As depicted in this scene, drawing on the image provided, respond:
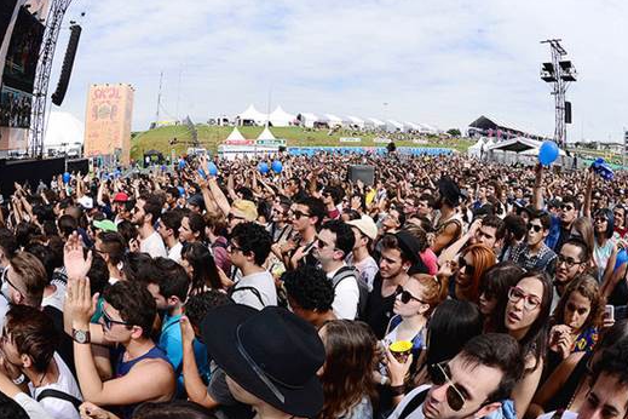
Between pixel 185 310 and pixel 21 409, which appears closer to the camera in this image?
pixel 21 409

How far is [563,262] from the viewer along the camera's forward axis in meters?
4.24

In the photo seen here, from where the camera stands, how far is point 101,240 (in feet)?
15.2

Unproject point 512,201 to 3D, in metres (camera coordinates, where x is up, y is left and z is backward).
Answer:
(0.16, -4.08, -11.15)

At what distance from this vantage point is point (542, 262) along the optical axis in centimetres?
502

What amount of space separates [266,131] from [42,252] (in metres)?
37.9

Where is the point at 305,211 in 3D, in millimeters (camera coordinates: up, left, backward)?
(-16, 79, -5037)

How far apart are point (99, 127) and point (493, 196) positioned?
86.6ft

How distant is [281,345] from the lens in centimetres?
176

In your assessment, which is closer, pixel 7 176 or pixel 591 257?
pixel 591 257

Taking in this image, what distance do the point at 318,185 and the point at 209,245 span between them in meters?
7.29

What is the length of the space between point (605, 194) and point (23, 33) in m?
21.8

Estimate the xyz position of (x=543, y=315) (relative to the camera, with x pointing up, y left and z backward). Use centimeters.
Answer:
(-58, -127, -299)

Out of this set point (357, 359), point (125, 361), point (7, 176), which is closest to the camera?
point (357, 359)

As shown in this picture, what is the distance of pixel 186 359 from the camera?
264cm

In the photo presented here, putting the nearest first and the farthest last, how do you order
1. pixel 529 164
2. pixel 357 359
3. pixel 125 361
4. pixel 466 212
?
1. pixel 357 359
2. pixel 125 361
3. pixel 466 212
4. pixel 529 164

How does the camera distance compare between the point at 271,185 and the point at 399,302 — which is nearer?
the point at 399,302

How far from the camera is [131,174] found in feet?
75.6

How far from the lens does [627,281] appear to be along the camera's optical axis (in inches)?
187

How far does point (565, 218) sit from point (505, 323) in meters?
4.46

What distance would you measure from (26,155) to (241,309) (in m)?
27.0

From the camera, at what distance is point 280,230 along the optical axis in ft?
22.1

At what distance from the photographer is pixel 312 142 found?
67.3 metres
